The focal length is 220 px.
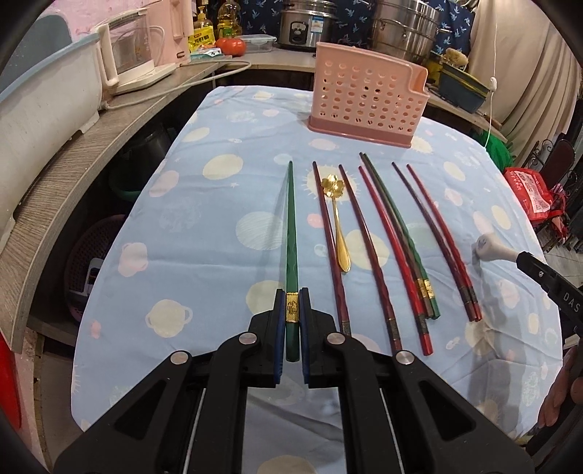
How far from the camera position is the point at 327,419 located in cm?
12.4

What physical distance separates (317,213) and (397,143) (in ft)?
0.752

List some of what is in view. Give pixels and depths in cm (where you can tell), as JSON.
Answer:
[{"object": "green chopstick", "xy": [292, 233]}, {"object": "counter", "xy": [73, 153]}, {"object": "pink perforated utensil basket", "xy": [366, 97], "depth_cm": 27.3}, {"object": "gold flower spoon", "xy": [337, 222], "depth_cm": 22.8}]

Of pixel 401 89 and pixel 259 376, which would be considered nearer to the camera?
pixel 259 376

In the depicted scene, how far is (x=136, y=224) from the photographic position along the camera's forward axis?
0.709 ft

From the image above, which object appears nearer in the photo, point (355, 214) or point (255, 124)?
point (355, 214)

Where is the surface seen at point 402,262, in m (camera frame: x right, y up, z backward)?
(0.110, -0.026, -0.202)

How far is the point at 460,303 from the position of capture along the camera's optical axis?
18.0cm

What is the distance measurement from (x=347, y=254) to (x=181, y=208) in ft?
0.601

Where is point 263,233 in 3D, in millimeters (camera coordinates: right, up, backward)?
(-28, 3, -215)

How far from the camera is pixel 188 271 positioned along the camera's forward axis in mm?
187

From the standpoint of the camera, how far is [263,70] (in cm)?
55.6

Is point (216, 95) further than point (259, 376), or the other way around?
point (216, 95)

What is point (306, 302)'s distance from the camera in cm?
10.3

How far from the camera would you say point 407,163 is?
0.305 metres

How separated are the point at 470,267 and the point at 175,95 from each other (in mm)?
541

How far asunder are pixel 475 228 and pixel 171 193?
1.347 ft

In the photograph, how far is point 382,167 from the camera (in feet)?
0.955
